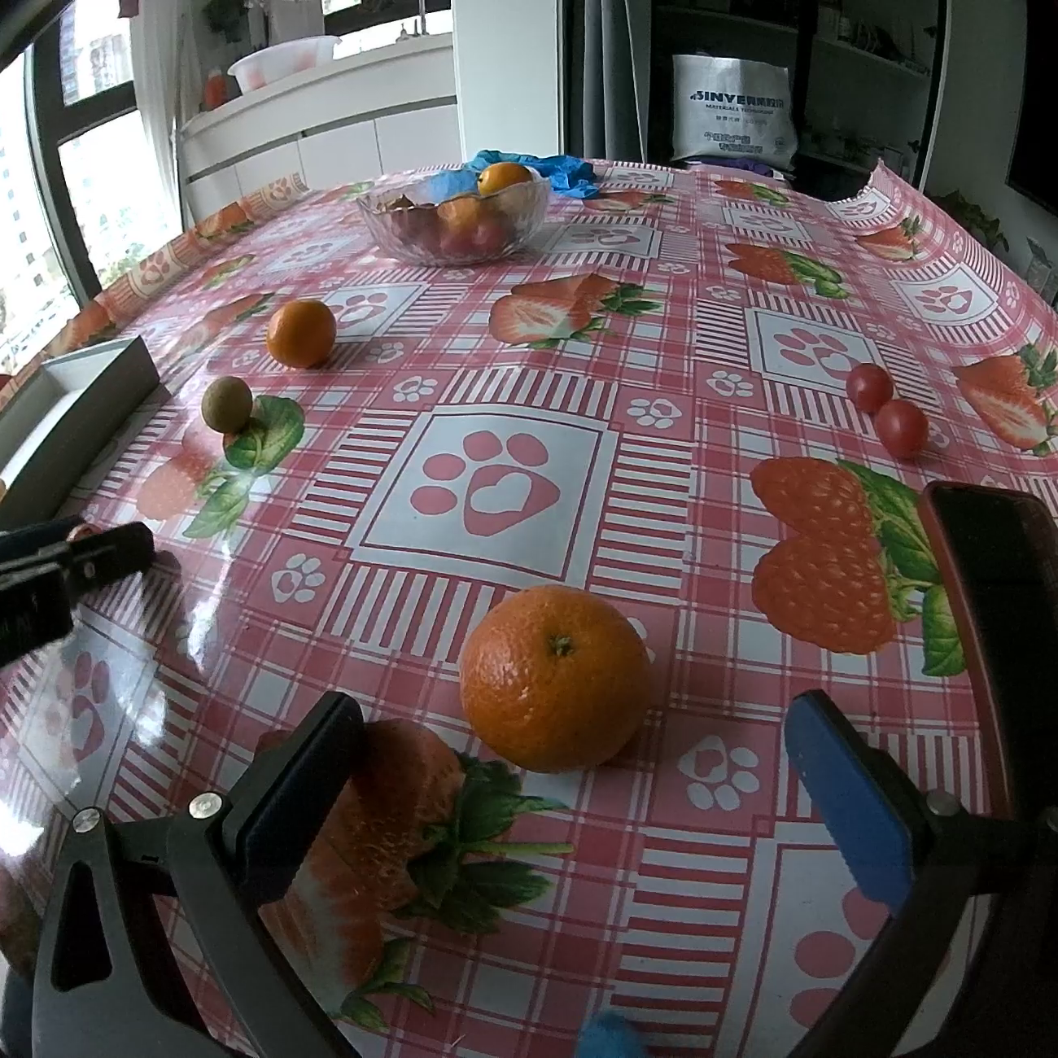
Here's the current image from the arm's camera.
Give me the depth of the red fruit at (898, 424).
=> Seen from the camera, the red fruit at (898, 424) lies at a depth of 155 millimetres.
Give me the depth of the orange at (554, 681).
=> Seen from the camera, the orange at (554, 681) lies at a depth of 89 millimetres.
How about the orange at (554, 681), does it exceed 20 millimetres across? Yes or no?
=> yes
